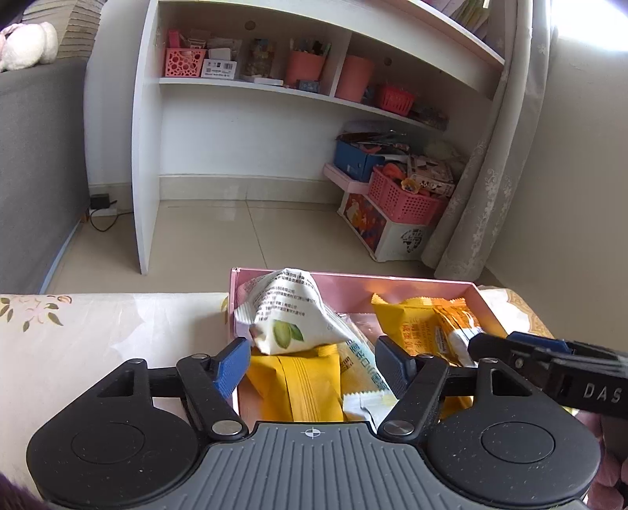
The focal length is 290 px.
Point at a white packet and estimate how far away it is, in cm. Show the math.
Pixel: (284, 316)
Edges: (282, 270), (298, 350)
Apparent span = √((298 - 282)² + (350 - 270)²) = 82 px
True span ≈ 5.2 cm
Depth = focal length · true span / apparent span = 290 · 5.2 / 82 = 18.4 cm
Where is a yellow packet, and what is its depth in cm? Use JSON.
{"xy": [297, 387], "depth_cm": 15.0}
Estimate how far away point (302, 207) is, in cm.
113.5
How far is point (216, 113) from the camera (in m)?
0.82
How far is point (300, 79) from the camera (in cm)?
72.2
